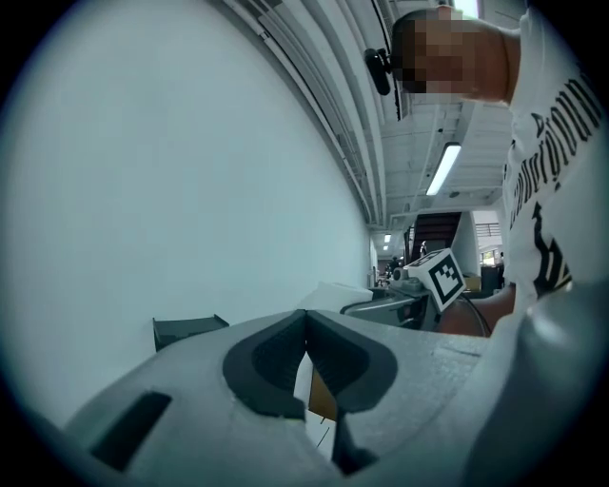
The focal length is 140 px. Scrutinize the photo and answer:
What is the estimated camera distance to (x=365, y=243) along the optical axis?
3432mm

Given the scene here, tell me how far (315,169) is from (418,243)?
4.125m

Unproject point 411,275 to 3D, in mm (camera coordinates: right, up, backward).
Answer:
(167, -52, -191)

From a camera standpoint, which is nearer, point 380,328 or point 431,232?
point 380,328

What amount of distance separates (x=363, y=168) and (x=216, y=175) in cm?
191.6

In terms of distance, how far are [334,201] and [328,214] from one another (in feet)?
0.851

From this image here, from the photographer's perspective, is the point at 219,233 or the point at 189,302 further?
the point at 219,233

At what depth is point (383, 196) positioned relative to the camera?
7.222 ft

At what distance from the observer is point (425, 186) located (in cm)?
220.6

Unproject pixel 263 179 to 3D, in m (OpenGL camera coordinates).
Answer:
(-0.175, 0.263, -0.560)

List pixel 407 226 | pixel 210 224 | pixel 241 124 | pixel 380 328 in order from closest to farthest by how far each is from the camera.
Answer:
pixel 380 328 → pixel 210 224 → pixel 241 124 → pixel 407 226

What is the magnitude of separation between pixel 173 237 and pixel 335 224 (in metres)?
1.248

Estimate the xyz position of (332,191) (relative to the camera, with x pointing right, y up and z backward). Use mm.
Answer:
(271, 494, -1346)

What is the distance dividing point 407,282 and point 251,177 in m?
0.575

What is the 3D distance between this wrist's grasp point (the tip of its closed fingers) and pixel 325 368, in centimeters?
4.6

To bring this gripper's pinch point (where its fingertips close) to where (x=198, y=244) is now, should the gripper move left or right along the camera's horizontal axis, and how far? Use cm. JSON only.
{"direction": "left", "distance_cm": 29.7}

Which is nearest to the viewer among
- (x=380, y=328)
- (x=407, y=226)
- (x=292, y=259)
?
(x=380, y=328)

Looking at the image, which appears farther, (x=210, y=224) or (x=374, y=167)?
(x=374, y=167)

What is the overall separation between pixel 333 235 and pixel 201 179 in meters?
1.116

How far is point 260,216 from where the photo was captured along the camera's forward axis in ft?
1.791

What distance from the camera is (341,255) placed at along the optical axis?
58.75 inches

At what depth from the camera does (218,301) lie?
0.374 m

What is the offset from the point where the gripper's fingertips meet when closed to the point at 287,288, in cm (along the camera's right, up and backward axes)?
(-9.1, -17.5, -56.8)

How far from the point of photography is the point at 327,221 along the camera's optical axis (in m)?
1.191

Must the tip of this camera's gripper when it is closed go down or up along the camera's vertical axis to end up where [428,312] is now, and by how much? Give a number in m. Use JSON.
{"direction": "down", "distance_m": 0.039}

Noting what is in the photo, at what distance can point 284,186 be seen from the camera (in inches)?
27.30

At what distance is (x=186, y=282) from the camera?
0.987 ft
